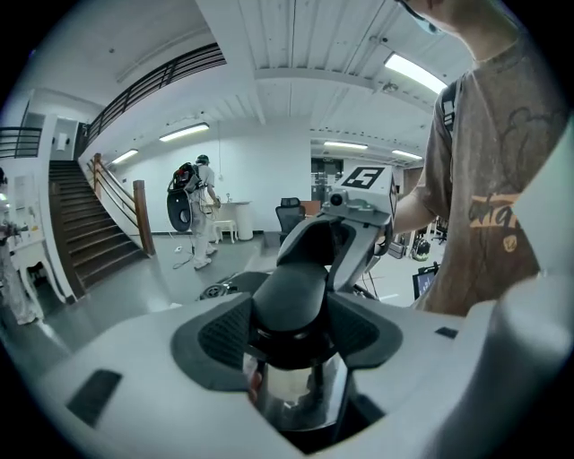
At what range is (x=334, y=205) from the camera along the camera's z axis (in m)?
0.182

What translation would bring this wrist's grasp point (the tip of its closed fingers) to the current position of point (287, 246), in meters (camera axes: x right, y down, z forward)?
(-0.008, -0.031, 0.054)

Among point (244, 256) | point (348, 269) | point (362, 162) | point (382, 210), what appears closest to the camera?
point (348, 269)

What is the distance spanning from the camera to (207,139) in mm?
2429

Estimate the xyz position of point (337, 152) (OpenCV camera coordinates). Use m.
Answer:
(1.682, -2.519, 3.986)

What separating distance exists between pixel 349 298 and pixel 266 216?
2.852 m

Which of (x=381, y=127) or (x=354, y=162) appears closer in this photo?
(x=381, y=127)

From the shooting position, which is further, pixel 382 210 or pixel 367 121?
pixel 367 121

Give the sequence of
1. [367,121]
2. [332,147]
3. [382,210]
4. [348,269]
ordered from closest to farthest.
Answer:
[348,269]
[382,210]
[367,121]
[332,147]

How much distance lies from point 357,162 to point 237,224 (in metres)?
4.652

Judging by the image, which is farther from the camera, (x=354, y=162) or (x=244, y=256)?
(x=354, y=162)

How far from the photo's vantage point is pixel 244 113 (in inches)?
86.07

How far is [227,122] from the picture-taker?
2.355 meters

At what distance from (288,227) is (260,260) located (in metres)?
0.724

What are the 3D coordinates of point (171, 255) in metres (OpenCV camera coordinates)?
(-1.941, 0.452, 1.837)

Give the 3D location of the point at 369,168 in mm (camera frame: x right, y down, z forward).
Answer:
(124, -89, 173)

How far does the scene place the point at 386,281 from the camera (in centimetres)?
151.7

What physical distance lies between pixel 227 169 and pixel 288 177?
4.341 ft

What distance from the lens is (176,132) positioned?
6.031ft

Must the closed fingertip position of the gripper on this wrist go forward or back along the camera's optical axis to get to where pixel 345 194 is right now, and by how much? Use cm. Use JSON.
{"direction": "forward", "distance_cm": 6.3}

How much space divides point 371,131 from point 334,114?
1.302 m

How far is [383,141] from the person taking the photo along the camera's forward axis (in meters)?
3.086

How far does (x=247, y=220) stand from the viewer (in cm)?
253.0

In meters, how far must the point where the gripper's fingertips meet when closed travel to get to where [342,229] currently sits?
0.099

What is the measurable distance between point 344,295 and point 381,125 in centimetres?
405.1

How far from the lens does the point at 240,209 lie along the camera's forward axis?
2422mm

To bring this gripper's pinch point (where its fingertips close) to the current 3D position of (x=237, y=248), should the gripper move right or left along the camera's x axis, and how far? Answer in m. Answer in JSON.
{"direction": "left", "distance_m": 0.851}
